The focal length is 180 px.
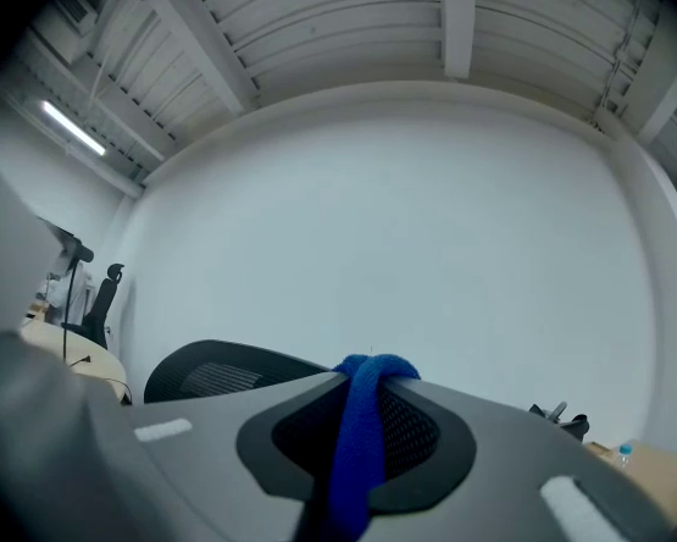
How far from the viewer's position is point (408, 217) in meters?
0.657

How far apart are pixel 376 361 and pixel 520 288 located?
68.7 centimetres

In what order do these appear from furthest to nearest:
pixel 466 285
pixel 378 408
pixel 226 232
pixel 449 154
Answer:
1. pixel 226 232
2. pixel 449 154
3. pixel 466 285
4. pixel 378 408

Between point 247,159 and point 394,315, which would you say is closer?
point 394,315

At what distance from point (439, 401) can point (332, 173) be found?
943 mm

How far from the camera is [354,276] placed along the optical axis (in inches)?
25.44

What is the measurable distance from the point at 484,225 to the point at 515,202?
21.2 centimetres

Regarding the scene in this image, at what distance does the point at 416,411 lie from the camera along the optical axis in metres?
0.057

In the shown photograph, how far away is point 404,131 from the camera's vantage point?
0.809m

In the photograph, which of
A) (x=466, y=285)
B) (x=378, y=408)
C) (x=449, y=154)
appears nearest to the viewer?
(x=378, y=408)

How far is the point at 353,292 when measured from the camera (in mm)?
629

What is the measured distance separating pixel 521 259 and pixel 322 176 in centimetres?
91.6

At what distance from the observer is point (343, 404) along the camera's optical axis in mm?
85

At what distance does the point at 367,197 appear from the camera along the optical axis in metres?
0.740

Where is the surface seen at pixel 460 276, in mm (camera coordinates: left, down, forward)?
(-403, 14, 532)

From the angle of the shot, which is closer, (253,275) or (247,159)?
(253,275)

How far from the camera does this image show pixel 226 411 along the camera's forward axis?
2.05 inches

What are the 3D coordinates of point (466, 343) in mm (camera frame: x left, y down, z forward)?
(-395, 225, 465)

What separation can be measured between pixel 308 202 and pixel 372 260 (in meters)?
0.425

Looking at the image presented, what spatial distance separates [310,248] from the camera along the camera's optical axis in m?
0.740

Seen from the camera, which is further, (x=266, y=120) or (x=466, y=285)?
(x=266, y=120)

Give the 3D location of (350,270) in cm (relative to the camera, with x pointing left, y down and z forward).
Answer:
(-4.3, -0.2, 65.8)

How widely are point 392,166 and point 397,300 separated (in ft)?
1.983
